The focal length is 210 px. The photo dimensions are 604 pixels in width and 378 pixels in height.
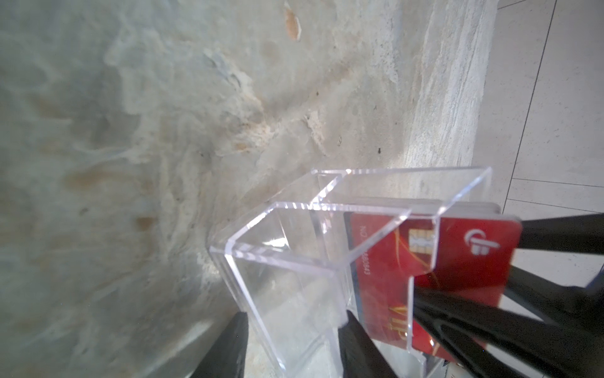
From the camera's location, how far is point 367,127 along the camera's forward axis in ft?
0.432

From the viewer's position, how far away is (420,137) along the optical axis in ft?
0.619

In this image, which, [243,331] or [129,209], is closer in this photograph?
[129,209]

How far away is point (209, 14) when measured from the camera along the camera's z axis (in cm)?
6.5

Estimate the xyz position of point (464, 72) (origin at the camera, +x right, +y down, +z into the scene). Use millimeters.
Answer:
(193, -131, 236)

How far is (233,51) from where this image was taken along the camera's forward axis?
0.233 ft

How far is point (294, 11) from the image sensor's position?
8.3cm

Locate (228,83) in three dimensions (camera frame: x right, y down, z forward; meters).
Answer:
(-0.022, -0.037, 0.072)

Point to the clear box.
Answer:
(284, 248)

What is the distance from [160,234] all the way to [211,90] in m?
0.046

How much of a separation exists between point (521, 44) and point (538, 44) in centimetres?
2.0

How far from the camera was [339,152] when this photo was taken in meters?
0.117

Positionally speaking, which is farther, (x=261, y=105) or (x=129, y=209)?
(x=261, y=105)

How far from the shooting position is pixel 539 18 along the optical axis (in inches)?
13.37

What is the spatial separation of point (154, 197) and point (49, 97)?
30 millimetres

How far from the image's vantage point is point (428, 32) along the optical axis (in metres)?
0.162

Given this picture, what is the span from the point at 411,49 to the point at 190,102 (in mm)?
159
